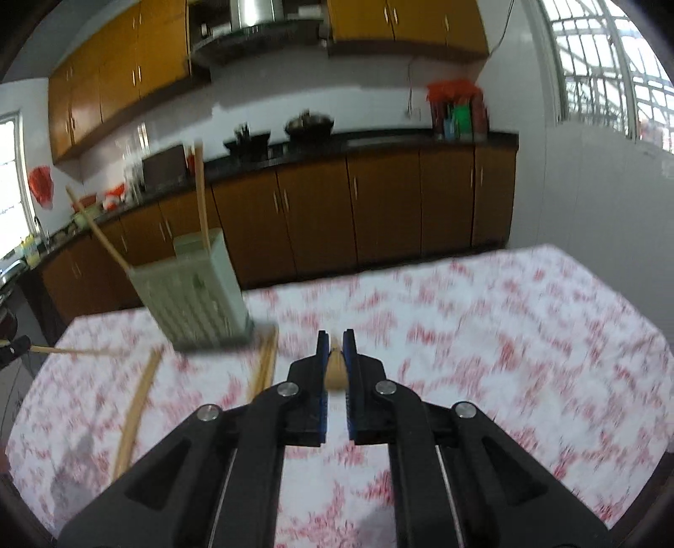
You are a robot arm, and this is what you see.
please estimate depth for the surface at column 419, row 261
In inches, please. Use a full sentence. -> In this image, the depth of the surface at column 419, row 261 is roughly 63.3 inches.
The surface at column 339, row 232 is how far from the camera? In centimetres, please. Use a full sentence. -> The depth of the surface at column 339, row 232 is 145.3 centimetres.
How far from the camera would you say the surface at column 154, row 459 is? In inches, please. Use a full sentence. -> The estimated depth of the surface at column 154, row 459 from the camera is 1.6 inches.
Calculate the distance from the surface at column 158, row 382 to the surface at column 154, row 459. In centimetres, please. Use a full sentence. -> The real-world distance between the surface at column 158, row 382 and the surface at column 154, row 459 is approximately 30.8 centimetres.
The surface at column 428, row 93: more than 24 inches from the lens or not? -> Yes.
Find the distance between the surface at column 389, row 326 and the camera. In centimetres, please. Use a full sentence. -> The surface at column 389, row 326 lies at roughly 32.4 centimetres from the camera.
